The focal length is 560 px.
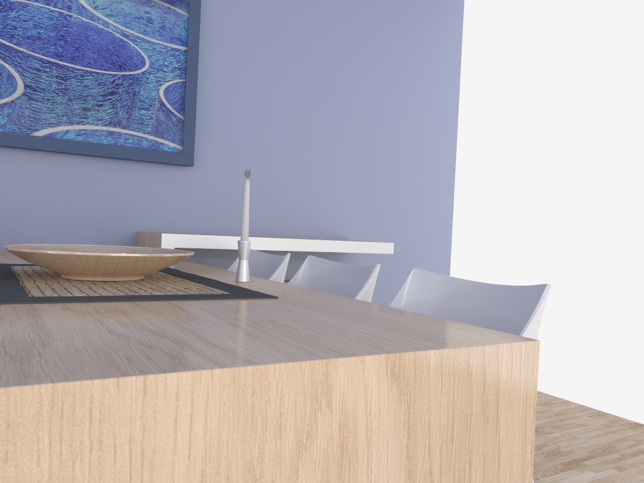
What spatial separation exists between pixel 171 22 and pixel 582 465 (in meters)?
2.76

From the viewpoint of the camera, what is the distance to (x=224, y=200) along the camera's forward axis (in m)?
3.09

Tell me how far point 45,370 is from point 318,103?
296 centimetres

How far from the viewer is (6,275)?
150 centimetres

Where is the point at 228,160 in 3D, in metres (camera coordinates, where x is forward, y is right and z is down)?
(3.09, -0.52, -0.45)

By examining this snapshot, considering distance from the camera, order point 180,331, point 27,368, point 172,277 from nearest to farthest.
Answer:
point 27,368
point 180,331
point 172,277

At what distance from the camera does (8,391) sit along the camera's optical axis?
52cm

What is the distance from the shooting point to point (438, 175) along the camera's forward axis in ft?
12.8

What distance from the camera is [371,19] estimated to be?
11.6 ft

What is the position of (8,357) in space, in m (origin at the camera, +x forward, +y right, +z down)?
(0.63, -0.35, 0.13)

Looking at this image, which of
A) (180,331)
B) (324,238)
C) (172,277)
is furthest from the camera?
(324,238)

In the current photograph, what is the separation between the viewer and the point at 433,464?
80 centimetres

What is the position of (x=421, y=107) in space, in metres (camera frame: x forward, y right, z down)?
(3.79, 0.67, -0.91)

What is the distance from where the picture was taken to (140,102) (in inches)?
109

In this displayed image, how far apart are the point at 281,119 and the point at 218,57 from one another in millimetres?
485

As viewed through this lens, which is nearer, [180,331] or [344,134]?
[180,331]

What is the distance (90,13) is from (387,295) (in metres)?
2.35

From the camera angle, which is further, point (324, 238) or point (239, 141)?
point (324, 238)

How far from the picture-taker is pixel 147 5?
9.08 ft

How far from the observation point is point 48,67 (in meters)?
2.55

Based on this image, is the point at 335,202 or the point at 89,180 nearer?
the point at 89,180

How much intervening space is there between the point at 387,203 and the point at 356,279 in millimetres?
1873

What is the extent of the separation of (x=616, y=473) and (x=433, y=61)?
108 inches
